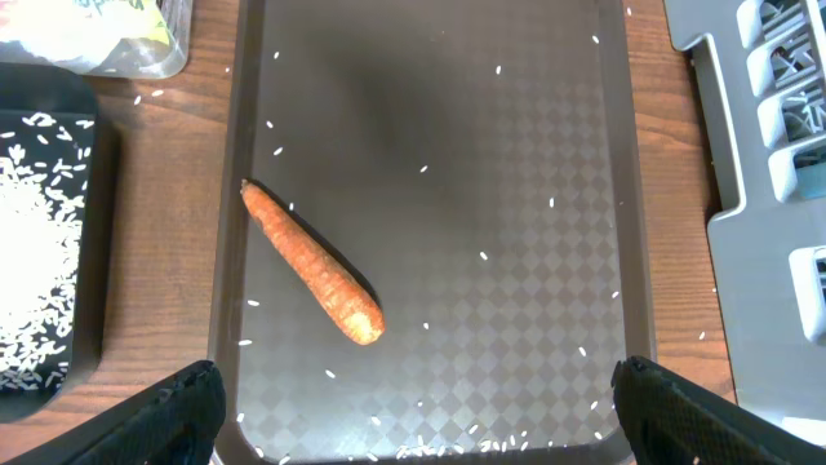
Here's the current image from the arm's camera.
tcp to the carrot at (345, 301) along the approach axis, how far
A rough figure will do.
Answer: The carrot at (345, 301): 14 cm.
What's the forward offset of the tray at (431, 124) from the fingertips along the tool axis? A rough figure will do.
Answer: Close to 24 cm.
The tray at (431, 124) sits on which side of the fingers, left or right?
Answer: Right, I think.
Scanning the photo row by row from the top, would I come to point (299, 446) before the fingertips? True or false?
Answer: False.
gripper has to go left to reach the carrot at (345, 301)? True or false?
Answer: true
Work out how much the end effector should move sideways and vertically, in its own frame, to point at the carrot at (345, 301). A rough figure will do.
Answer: You'd move 4 cm to the left and 7 cm down.
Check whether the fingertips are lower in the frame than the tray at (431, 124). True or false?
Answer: True.
